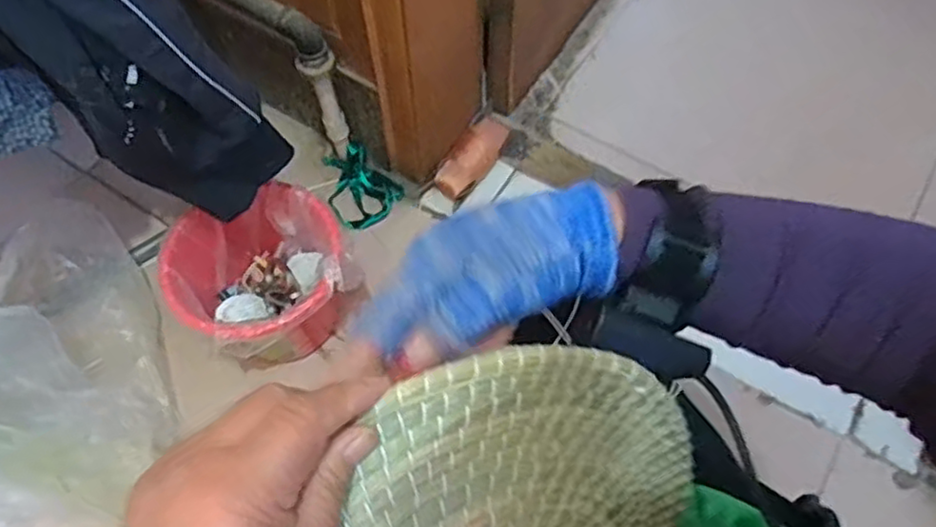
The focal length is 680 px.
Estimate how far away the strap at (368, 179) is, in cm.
110.1
